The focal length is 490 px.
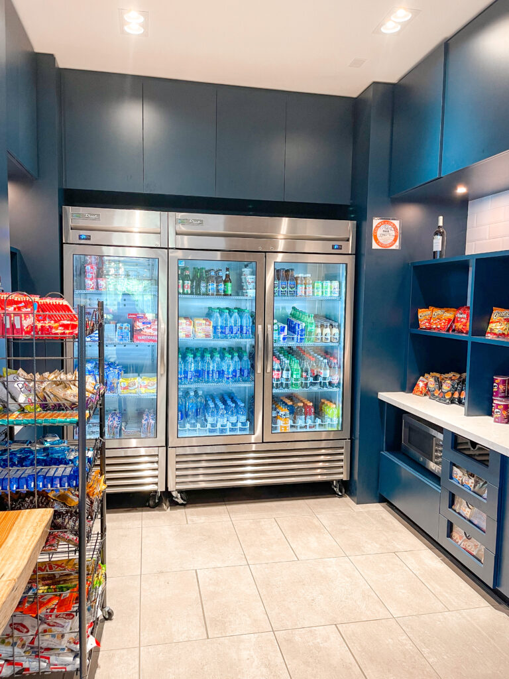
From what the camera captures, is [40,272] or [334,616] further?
[40,272]

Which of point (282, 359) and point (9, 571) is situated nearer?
point (9, 571)

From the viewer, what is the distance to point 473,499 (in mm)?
2553

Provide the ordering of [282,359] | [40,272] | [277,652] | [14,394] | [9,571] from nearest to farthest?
[9,571] → [14,394] → [277,652] → [40,272] → [282,359]

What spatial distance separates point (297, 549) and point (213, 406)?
1.18 metres

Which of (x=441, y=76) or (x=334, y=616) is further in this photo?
(x=441, y=76)

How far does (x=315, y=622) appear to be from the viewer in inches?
88.3

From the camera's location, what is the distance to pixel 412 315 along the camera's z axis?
11.7ft

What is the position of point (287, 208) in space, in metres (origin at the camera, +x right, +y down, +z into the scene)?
(0.26, -1.03, 3.87)

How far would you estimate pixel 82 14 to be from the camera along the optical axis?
8.37 ft

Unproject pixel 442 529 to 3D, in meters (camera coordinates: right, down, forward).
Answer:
(1.07, 1.09, 2.82)

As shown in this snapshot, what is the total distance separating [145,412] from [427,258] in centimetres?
233

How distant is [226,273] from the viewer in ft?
11.8

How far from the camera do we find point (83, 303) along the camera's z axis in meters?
3.35

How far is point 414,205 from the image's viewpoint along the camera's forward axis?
11.5 ft

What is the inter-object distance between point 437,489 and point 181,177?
2.60 metres

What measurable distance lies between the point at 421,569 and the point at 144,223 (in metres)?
2.67

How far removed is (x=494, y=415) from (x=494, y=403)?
7 cm

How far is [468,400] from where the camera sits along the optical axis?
2896 mm

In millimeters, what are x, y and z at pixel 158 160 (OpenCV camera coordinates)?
(-661, -1229, 3381)

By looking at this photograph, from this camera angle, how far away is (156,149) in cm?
337

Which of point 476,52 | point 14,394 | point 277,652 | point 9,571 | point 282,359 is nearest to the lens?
point 9,571

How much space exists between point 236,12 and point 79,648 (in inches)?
114
